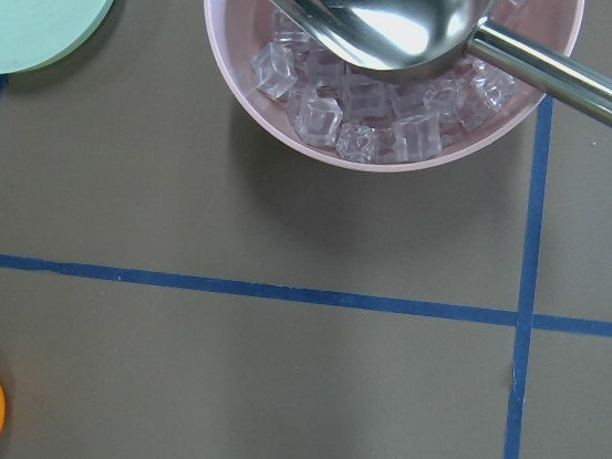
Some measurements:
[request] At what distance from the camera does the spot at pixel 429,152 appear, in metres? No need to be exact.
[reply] 0.31 metres
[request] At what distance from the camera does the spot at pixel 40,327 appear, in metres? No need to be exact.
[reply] 0.39 metres
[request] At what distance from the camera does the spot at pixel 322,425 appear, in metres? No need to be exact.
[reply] 0.36 metres
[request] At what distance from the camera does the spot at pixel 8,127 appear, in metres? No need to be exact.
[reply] 0.40 metres
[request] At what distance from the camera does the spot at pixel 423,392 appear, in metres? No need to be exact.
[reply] 0.35 metres
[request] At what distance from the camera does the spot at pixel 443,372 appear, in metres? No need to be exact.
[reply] 0.35 metres
